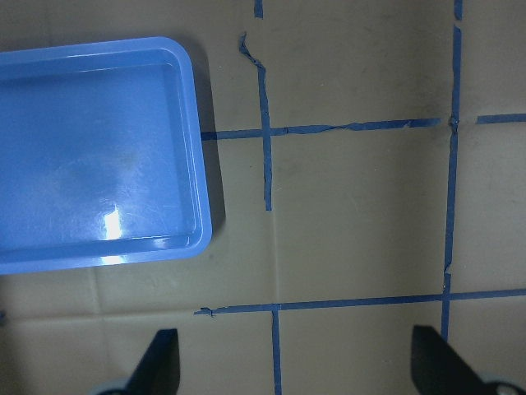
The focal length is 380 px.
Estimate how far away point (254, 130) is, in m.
0.48
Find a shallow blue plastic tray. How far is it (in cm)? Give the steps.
Pixel: (103, 183)
Opposite edges: (87, 45), (106, 264)
Span in the image = √((106 − 87)² + (264 − 45)²) = 220 px
True span ≈ 26.2 cm
Depth = focal length × true span ÷ span in the image = 380 × 26.2 ÷ 220 = 45.3 cm
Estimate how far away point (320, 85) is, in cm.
46.9
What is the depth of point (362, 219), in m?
0.50
